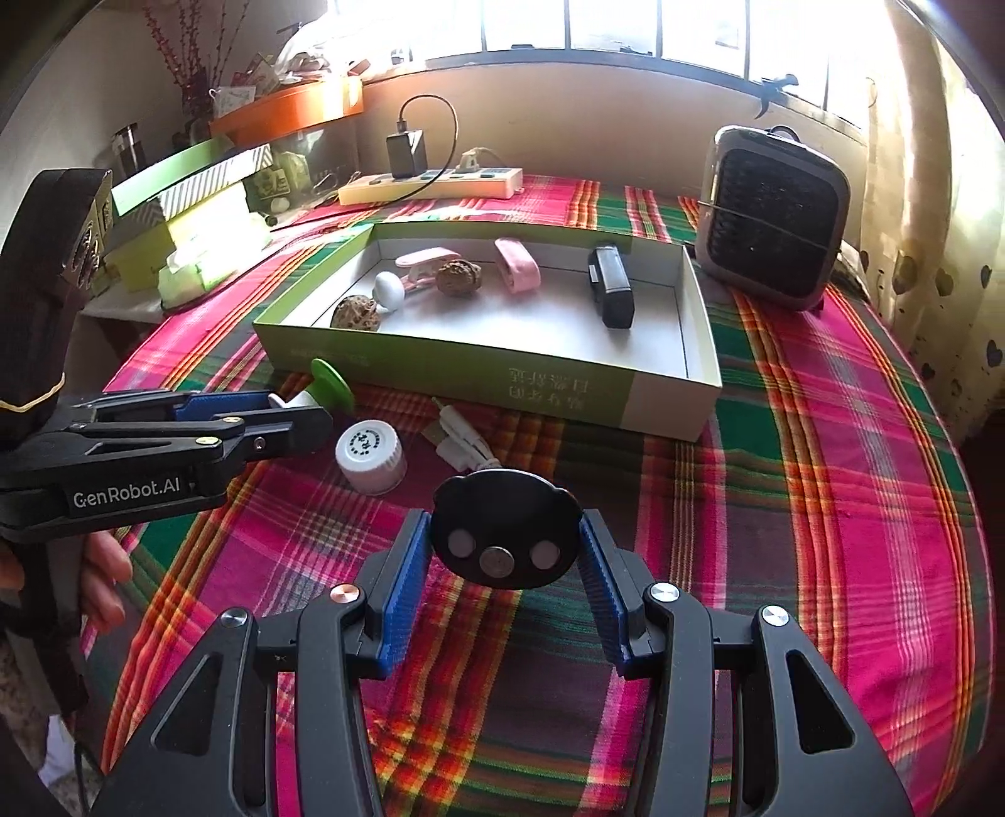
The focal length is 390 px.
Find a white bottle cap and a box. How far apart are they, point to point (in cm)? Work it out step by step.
White bottle cap: pixel (371, 456), depth ≈ 14.4 cm
Box: pixel (666, 403), depth ≈ 14.9 cm
Difference across the image ≈ 12.0 cm
Depth difference = 14.9 − 14.4 = 0.5 cm
Straight-line distance = √(difference across the image² + depth difference²) = √(12.0² + 0.5²) = 12.0 cm
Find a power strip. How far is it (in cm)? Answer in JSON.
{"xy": [440, 188], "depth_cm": 41.8}
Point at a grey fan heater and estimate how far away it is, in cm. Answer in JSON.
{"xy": [776, 217], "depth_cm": 19.5}
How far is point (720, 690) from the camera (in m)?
0.092
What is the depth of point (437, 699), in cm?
10.1
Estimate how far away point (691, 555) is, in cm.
12.8
